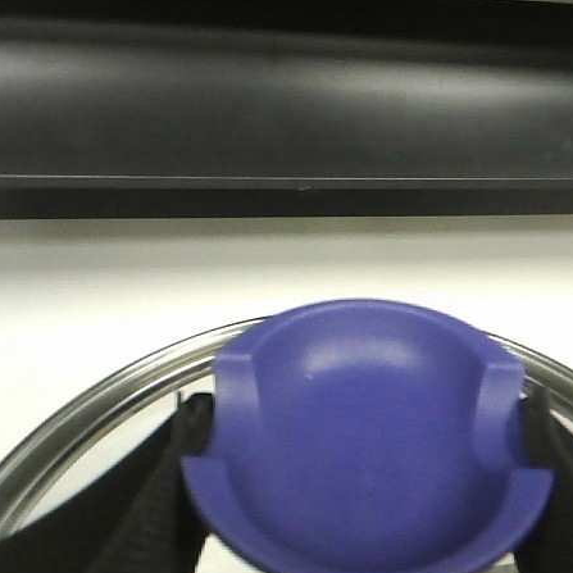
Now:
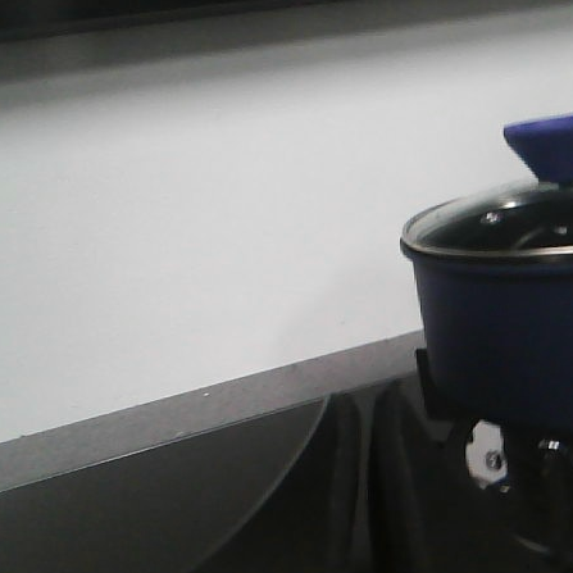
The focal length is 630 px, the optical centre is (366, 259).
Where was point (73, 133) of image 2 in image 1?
[8, 313]
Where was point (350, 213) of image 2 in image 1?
hidden
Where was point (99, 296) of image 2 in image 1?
hidden
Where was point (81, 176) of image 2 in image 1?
[7, 364]
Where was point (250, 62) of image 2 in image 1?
[254, 256]
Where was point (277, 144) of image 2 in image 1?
hidden
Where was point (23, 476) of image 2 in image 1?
out of view
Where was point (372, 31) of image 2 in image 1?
[411, 240]
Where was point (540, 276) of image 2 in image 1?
out of view
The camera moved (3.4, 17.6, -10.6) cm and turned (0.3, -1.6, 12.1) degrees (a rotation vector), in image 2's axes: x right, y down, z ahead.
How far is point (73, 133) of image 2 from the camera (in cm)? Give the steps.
Match in image 1: (8, 313)
Lens distortion: small
Without the rotation = (8, 313) rotated by (-0.3, 1.6, -12.1) degrees = (50, 386)
Disparity in y = 386 - 133 = 253 px
Pixels from centre = 386 - 259 = 127 px
Depth = (focal length × move down - pixels from centre × move ahead) / disparity = (630 × 17.6 - 127 × (-10.6)) / 253 = (11088 - (-1346.2)) / 253 = 12434.2 / 253 = 49.1 cm
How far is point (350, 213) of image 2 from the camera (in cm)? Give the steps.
Match in image 1: hidden, so can't triangulate
Estimated depth ≈ 56.0 cm
